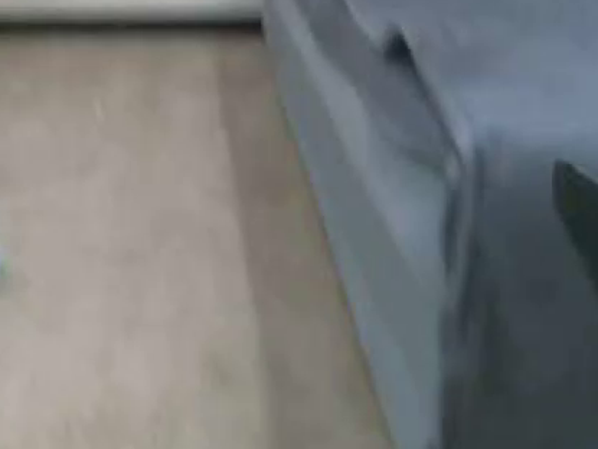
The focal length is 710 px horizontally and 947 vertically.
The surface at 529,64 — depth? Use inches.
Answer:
24.6
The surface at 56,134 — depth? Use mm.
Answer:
1336
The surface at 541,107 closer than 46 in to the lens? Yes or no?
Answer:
yes
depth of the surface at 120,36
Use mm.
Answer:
1911
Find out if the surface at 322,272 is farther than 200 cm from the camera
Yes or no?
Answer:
no
